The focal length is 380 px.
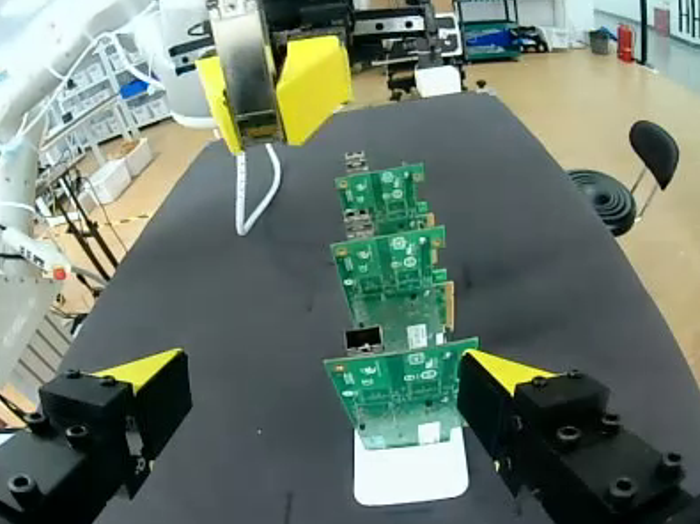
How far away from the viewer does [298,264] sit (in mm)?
434

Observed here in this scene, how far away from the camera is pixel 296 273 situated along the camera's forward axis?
425 mm

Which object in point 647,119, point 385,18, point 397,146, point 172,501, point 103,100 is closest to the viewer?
point 385,18

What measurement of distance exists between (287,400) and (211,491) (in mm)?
105

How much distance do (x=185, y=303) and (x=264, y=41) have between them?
0.394 metres

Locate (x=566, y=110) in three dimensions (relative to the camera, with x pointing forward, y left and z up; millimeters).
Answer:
(2154, -1536, 1021)

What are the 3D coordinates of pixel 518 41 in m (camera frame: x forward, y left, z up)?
(3.111, -1.791, 2.243)

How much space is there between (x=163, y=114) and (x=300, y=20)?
15.947 ft

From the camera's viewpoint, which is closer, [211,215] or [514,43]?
[211,215]

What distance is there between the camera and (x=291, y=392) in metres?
0.309

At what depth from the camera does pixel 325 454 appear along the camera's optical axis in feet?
0.856

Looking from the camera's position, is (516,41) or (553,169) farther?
(516,41)

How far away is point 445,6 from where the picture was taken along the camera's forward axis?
2.736 meters

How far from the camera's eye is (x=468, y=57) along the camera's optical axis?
3153mm

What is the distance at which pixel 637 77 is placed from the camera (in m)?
2.433

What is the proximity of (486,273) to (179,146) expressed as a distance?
3561 millimetres

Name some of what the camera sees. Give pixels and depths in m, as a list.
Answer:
- module (234,34): 0.082 m

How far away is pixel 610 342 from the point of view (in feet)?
0.874
